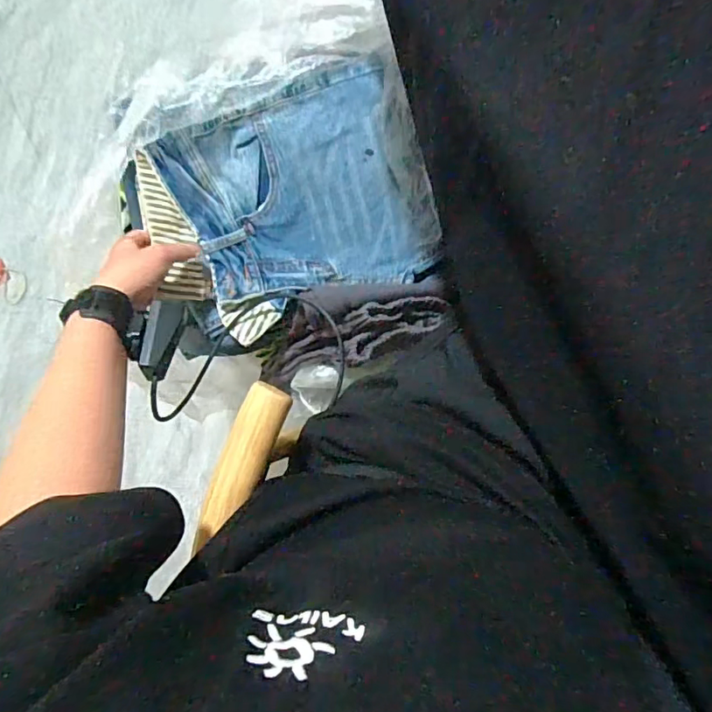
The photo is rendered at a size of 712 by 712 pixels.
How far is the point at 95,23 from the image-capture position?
4.071 ft

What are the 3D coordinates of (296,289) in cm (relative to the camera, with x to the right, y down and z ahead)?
(-6.8, -7.5, 60.1)

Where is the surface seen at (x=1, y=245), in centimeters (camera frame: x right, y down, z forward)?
(-89.4, -27.9, 133.0)

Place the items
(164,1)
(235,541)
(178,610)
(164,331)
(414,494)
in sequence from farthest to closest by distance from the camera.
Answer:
1. (164,1)
2. (164,331)
3. (414,494)
4. (235,541)
5. (178,610)

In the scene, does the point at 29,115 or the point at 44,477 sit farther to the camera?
the point at 29,115

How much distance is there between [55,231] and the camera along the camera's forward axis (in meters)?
1.322

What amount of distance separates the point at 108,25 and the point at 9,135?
14.43 inches

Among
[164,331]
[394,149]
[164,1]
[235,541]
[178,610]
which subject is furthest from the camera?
[164,1]

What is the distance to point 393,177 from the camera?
1.893ft

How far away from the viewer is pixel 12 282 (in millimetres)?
1340

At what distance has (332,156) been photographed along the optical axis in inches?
22.85

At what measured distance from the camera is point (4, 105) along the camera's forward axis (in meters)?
1.314

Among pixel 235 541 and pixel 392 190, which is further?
pixel 392 190

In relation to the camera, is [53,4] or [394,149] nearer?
[394,149]

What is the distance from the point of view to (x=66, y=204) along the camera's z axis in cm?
130.7

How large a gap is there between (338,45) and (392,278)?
0.242 meters

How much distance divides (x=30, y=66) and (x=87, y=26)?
0.591 ft

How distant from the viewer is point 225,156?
0.590m

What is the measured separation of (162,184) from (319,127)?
187 millimetres

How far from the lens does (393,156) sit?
0.566 m

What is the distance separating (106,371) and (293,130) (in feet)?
1.056

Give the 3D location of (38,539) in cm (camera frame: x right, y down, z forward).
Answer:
(-15.9, 9.2, 26.4)

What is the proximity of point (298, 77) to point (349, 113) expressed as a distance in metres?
0.064
